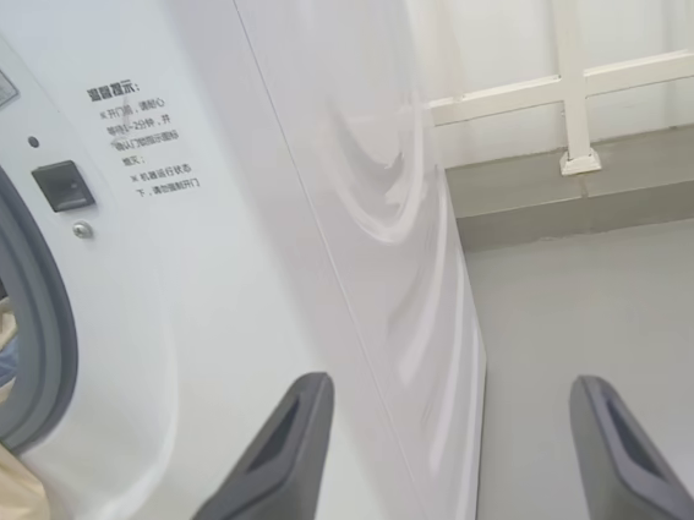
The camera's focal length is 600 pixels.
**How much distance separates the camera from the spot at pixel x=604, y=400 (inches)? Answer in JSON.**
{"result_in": 3.9}

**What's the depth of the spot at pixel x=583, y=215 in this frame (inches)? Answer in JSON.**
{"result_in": 41.5}

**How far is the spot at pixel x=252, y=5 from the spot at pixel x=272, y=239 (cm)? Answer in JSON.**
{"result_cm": 10.7}

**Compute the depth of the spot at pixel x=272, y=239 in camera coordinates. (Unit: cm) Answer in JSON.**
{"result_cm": 27.8}

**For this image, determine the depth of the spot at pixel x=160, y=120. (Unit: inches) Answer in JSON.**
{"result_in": 10.2}

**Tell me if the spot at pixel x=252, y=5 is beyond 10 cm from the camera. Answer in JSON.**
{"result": true}

